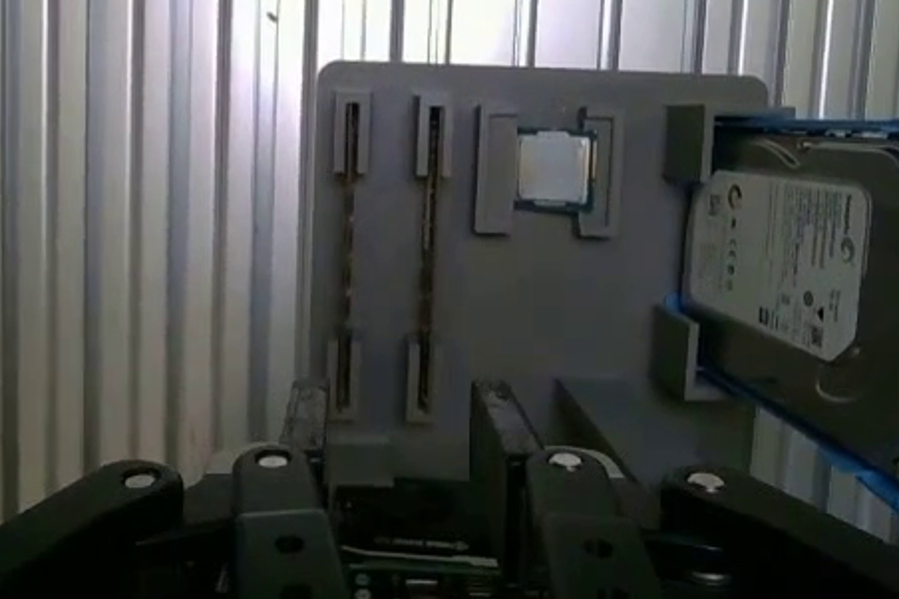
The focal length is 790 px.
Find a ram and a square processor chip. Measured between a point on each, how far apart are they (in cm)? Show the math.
Ram: pixel (351, 249), depth ≈ 36.1 cm
Square processor chip: pixel (555, 170), depth ≈ 35.1 cm
Offset in the image plane ≈ 9.8 cm
Depth offset = 36.1 − 35.1 = 1.0 cm
Distance = √(offset in the image plane² + depth offset²) = √(9.8² + 1.0²) = 9.9 cm
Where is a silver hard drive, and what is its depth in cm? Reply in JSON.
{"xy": [810, 271], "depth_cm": 26.8}
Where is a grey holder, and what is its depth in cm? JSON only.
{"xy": [541, 337], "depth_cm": 36.7}
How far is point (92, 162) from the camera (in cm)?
36.9
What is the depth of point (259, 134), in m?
0.367
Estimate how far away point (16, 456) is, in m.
0.382
